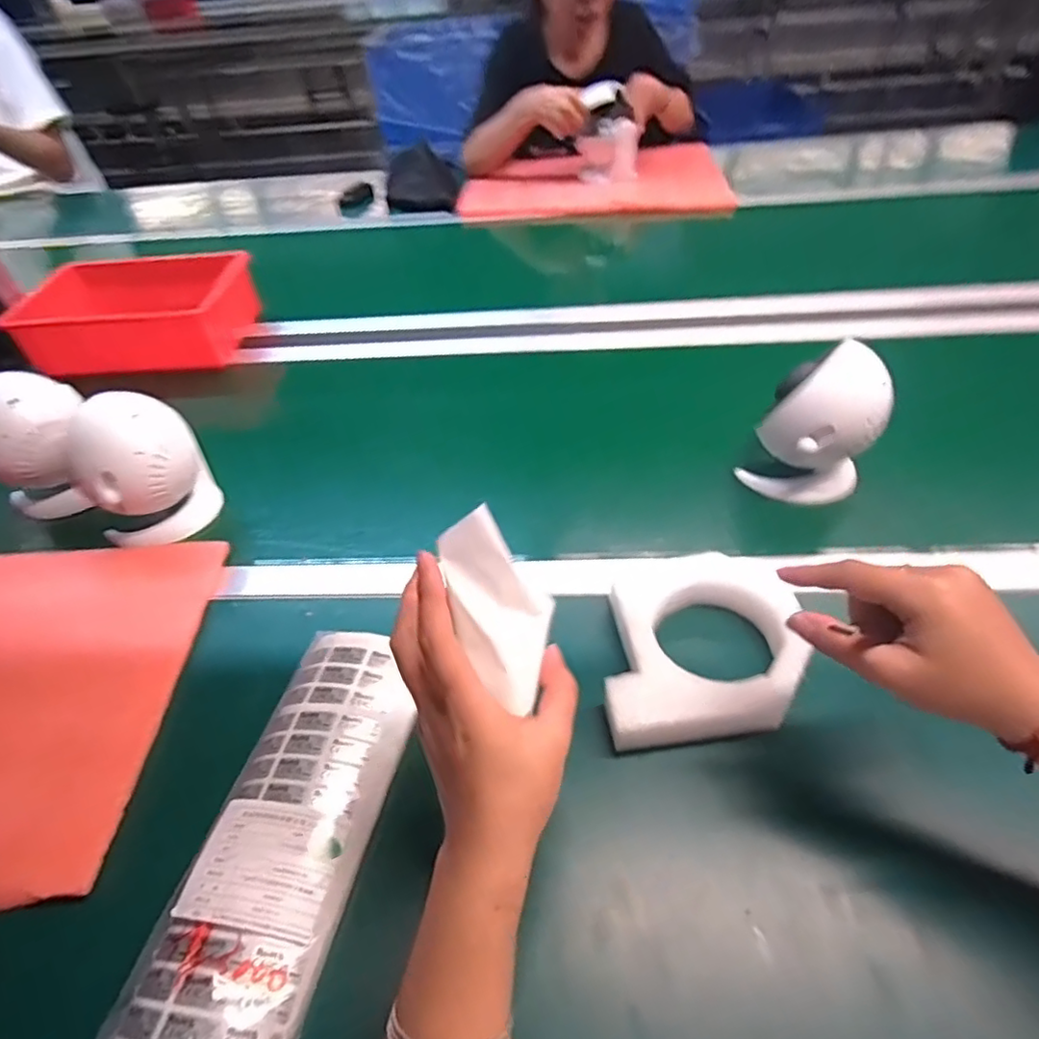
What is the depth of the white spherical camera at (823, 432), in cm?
57.8
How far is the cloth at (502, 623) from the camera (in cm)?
32.2
